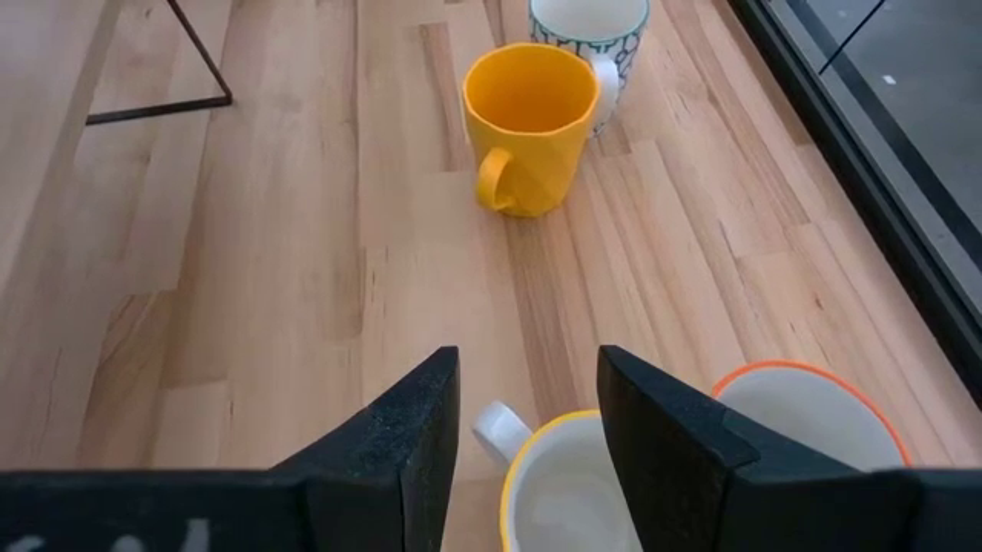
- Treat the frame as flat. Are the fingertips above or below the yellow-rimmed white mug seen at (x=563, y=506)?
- above
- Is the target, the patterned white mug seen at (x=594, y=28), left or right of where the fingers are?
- right
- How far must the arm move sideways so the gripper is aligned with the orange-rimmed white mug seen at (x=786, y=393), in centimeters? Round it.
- right by 12 cm
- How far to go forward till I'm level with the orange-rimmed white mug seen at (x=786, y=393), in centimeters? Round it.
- 10 cm
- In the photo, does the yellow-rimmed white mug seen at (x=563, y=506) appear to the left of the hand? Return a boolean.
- false
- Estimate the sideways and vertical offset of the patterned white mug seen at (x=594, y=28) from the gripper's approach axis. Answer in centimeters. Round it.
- right by 6 cm, up by 10 cm
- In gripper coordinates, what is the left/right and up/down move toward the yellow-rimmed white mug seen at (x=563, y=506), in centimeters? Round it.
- right by 3 cm, down by 14 cm
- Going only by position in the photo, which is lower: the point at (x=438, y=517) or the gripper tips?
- the point at (x=438, y=517)
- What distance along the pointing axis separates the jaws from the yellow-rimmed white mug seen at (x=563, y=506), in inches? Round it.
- 4 in
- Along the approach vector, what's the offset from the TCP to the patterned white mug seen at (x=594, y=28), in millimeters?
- 289 mm
